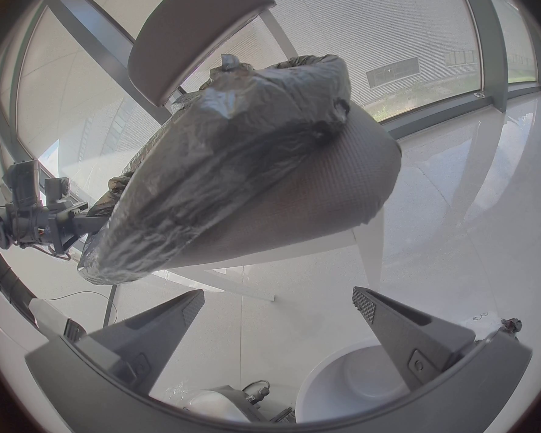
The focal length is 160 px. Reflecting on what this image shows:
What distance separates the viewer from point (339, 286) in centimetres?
40.2

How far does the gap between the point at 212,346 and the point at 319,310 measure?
471 mm

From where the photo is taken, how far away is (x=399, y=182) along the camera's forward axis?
45.5 cm

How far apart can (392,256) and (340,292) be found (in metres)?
0.179

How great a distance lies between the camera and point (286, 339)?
0.398 m

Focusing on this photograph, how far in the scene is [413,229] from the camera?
35.4 centimetres

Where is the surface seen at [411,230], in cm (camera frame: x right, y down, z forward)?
(41.0, 4.4, 35.5)

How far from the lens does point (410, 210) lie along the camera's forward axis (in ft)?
1.263

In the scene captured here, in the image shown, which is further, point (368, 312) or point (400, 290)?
point (400, 290)

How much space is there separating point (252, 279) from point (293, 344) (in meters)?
0.286

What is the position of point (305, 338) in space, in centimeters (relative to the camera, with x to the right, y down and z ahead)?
(9.7, 34.4, 37.0)

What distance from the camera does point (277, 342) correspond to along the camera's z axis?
406 mm

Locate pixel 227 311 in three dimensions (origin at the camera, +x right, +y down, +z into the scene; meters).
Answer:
(-0.177, 0.386, 0.574)

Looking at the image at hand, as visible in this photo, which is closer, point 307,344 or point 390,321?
point 390,321

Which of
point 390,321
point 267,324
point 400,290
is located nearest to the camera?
point 390,321

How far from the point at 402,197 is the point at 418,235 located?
0.148 m

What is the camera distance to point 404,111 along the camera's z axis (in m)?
0.478

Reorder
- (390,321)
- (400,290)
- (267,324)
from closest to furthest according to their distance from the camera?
1. (390,321)
2. (400,290)
3. (267,324)

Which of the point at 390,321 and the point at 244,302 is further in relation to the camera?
the point at 244,302

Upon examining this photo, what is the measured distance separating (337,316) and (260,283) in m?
0.302

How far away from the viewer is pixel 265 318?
0.474 meters

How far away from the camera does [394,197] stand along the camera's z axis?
440mm

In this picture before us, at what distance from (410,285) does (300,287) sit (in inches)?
12.52
